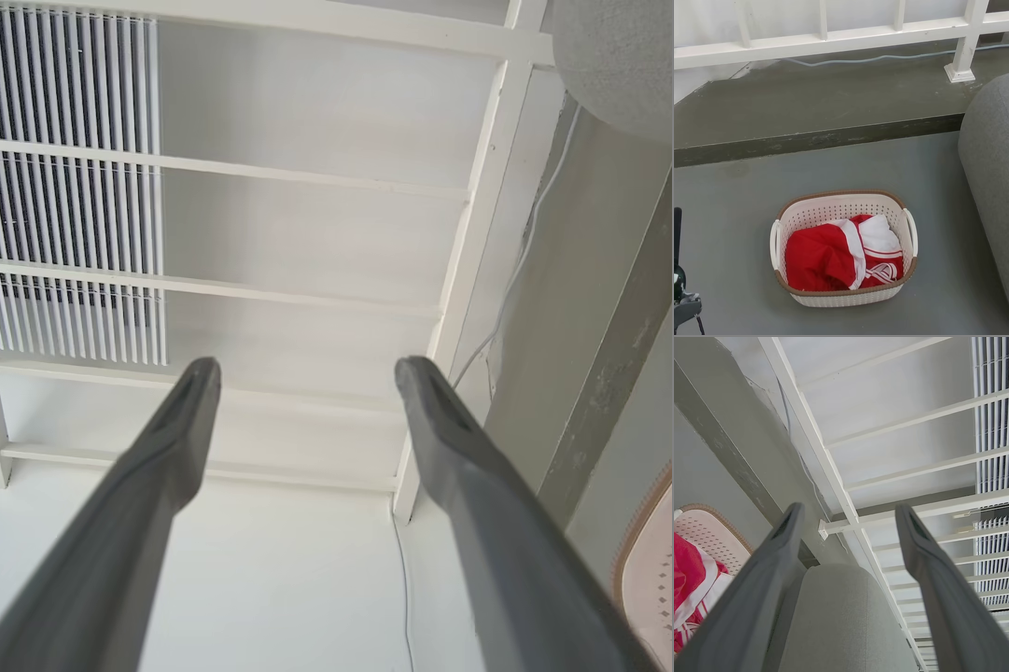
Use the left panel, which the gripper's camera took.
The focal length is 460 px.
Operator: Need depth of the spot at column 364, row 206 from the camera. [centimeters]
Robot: approximately 82.1 centimeters
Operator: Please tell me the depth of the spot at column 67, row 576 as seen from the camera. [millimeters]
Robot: approximately 57 millimeters
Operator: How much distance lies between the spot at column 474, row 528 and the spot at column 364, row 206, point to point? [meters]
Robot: approximately 0.789 meters
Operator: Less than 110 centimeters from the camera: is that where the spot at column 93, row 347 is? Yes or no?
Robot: yes
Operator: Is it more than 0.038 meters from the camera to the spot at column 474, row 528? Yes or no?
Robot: yes
